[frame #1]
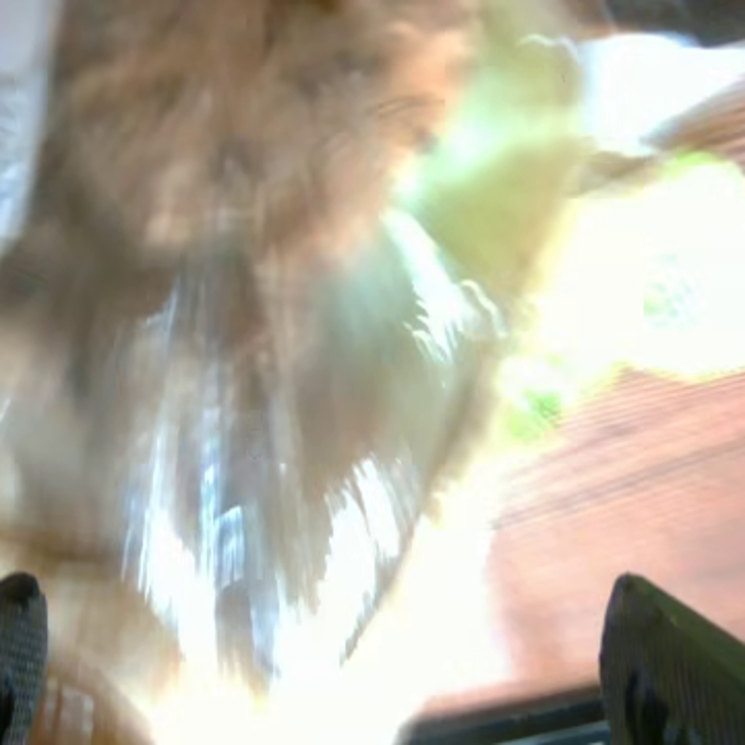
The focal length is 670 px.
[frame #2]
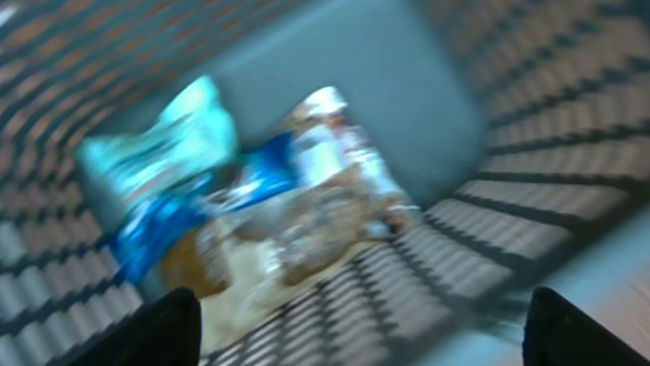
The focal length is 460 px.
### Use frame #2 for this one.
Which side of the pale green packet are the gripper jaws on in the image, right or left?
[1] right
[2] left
[1] right

